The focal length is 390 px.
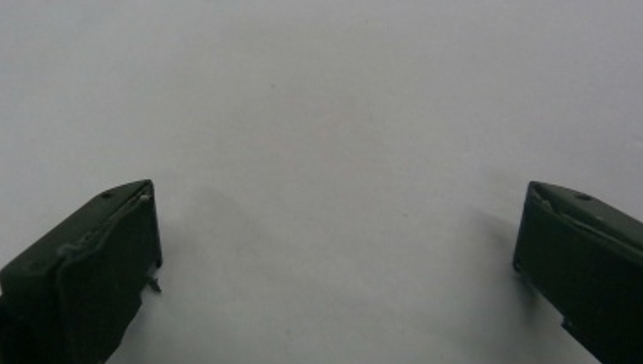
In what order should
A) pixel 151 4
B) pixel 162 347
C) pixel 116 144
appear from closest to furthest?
pixel 162 347 < pixel 116 144 < pixel 151 4

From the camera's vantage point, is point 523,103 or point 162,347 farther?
point 523,103

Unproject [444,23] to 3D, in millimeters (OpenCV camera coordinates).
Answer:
(43, -56, 136)

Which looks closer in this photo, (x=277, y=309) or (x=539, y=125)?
(x=277, y=309)

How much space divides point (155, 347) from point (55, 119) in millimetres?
75

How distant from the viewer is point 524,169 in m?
0.114

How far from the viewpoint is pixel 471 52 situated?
0.431ft

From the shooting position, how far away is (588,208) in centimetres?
7.4

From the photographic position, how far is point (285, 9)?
0.136 meters

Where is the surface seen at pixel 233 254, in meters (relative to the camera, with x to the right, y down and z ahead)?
(-0.023, 0.019, 0.099)

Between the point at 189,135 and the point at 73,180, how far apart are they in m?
0.034

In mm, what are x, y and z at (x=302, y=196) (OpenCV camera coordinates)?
(-5, 4, 106)

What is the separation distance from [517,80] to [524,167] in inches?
1.26

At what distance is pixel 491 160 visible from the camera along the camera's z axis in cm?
11.4

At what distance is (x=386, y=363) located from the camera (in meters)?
0.091

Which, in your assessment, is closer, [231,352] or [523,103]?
[231,352]

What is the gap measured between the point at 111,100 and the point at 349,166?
0.077 m

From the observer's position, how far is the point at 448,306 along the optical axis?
9.7cm

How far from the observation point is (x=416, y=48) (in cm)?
13.1

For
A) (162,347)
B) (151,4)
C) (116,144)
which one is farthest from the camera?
(151,4)

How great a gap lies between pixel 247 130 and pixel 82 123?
0.165ft

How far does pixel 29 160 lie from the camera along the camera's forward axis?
10.7 centimetres

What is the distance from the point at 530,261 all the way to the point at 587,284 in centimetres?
1.3
